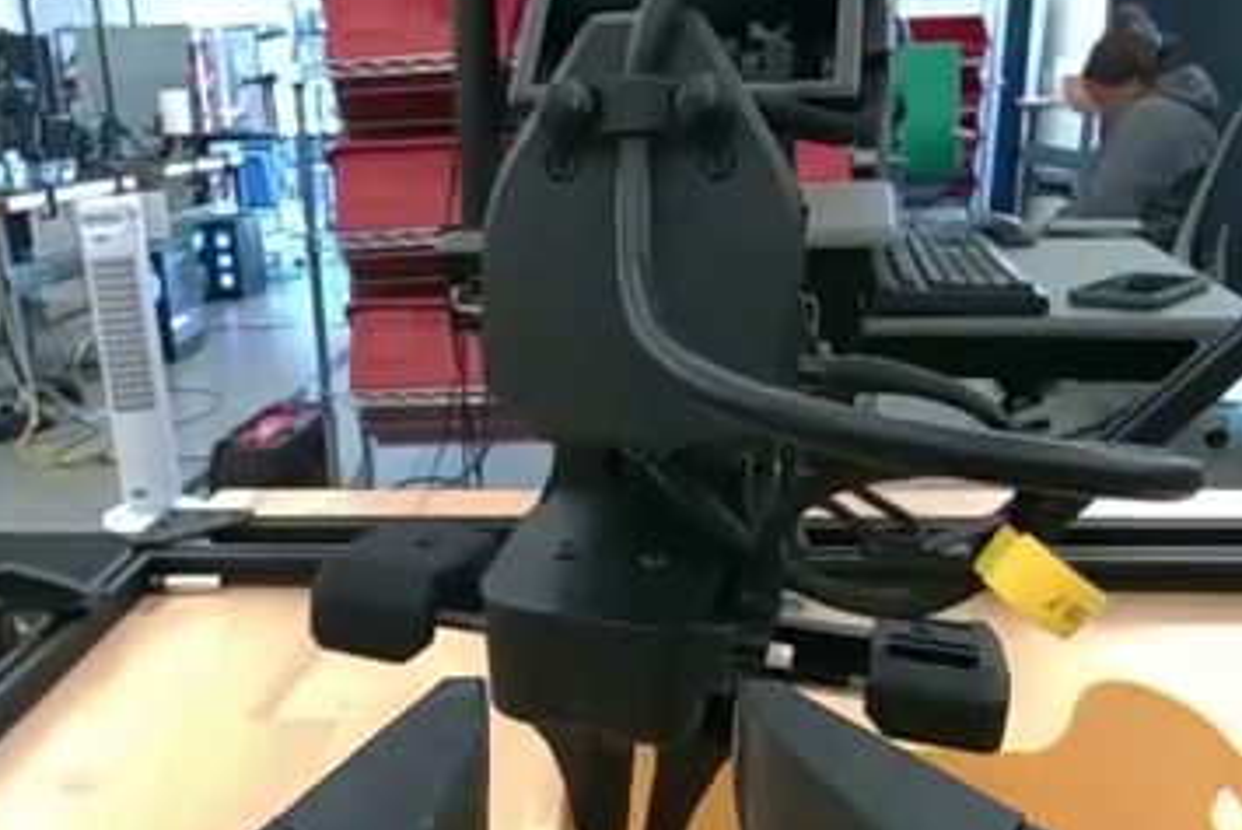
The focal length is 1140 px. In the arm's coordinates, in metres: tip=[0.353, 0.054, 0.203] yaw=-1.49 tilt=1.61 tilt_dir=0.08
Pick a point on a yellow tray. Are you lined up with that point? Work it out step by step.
Yellow tray: at (1142, 786)
Spot straight below the gripper: below the image
Gap right in the image ~ 0.183 m
Gap up in the image ~ 0.232 m
Image right, in the arm's axes = (cos(yaw), sin(yaw)) = (cos(-1.49), sin(-1.49)) = (0.081, -0.997)
Image up, in the arm's axes = (-sin(yaw), cos(yaw)) = (0.997, 0.081)
Move = gap right * image right + gap up * image up = 0.183 * (0.081, -0.997) + 0.232 * (0.997, 0.081) = (0.246, -0.164) m
New position = tip + move = (0.353, 0.054) + (0.246, -0.164) = (0.599, -0.110) m
Distance to move = sqrt(0.246**2 + (-0.164)**2) = 0.296 m
Lined up (within 0.02 m)? 0.296 >= 0.02, so no
